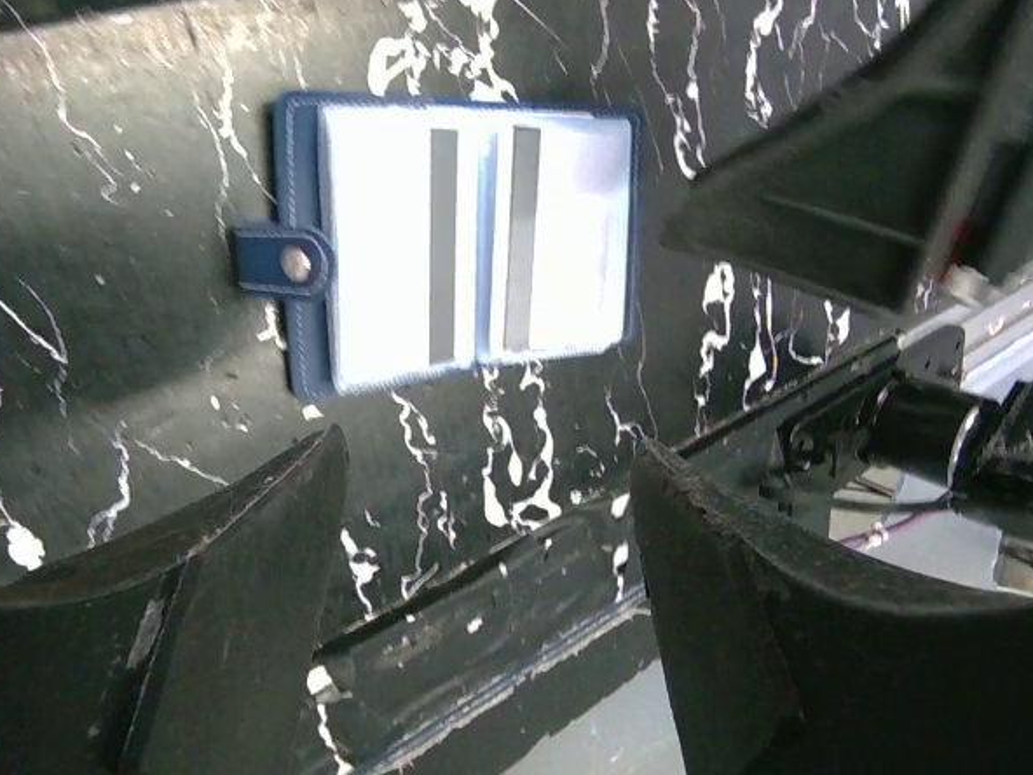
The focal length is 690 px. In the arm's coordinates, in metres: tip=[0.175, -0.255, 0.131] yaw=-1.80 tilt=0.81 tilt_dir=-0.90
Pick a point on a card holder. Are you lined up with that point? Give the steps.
Card holder: pixel (461, 229)
Spot straight below the gripper: (317, 345)
Gap right in the picture ≈ 0.055 m
Gap up in the picture ≈ 0.037 m
Picture right, in the arm's axes = (cos(yaw), sin(yaw)) = (cos(-1.80), sin(-1.80)) = (-0.227, -0.974)
Picture up, in the arm's axes = (-sin(yaw), cos(yaw)) = (0.974, -0.227)
Move = gap right × picture right + gap up × picture up = 0.055 × (-0.227, -0.974) + 0.037 × (0.974, -0.227) = (0.024, -0.062) m
New position = tip + move = (0.175, -0.255) + (0.024, -0.062) = (0.199, -0.317) m
Distance to move = √(0.024² + (-0.062)²) = 0.066 m
Lined up (within 0.02 m)? 0.066 ≥ 0.02, so no
